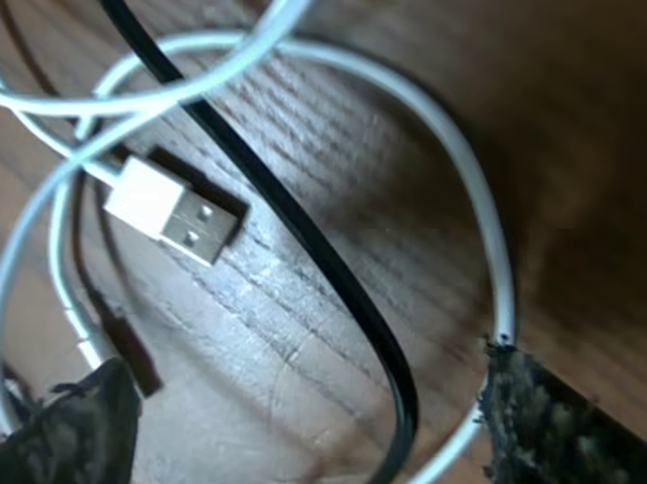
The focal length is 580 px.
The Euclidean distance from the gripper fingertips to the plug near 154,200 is 5.3cm.
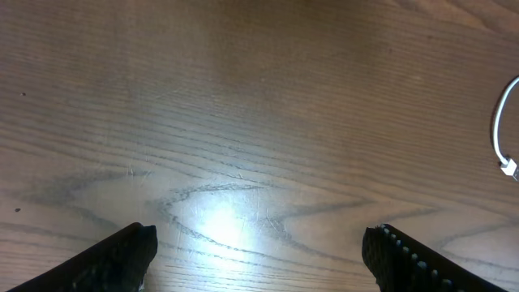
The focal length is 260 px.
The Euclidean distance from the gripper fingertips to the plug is 32.6cm.
